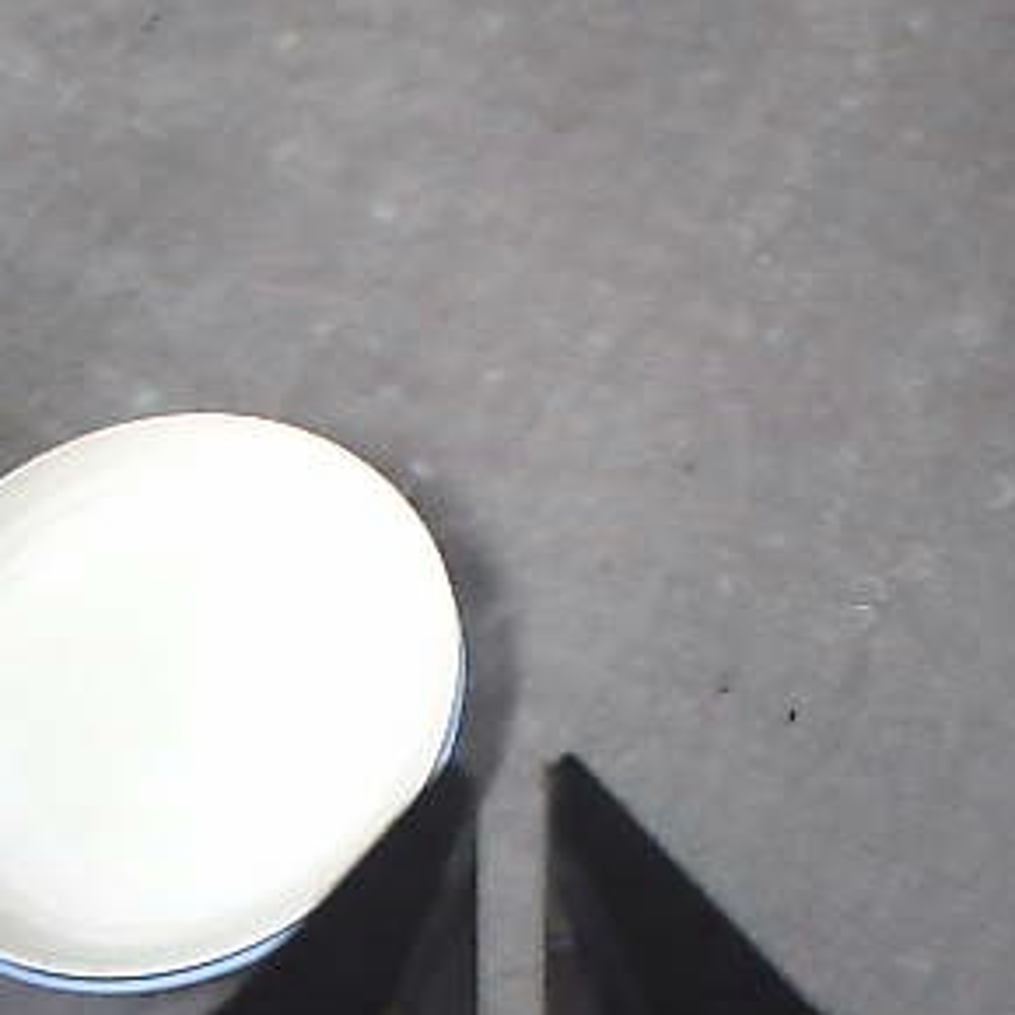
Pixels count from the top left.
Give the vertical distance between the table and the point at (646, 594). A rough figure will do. 0 mm.
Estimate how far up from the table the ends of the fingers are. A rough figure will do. 363 mm.
